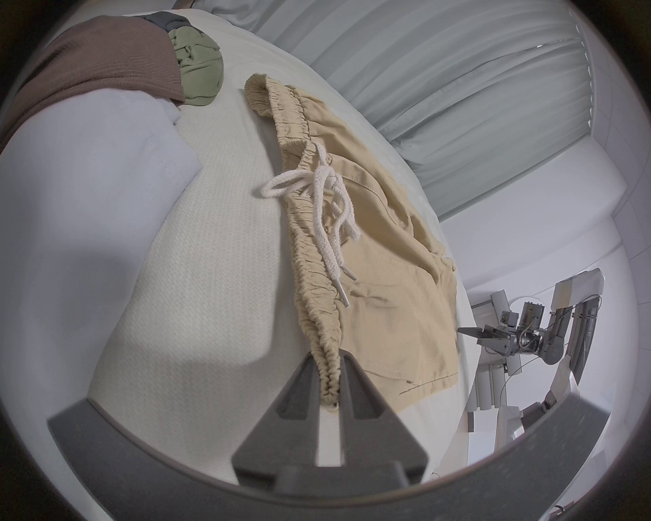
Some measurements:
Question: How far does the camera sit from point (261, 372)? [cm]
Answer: 7.3 centimeters

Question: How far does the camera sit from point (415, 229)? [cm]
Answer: 24.5 centimeters

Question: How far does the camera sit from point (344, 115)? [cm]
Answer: 44.2 centimeters

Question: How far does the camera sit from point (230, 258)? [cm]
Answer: 8.7 centimeters

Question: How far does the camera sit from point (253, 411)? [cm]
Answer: 6.1 centimeters

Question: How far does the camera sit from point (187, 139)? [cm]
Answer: 8.8 centimeters

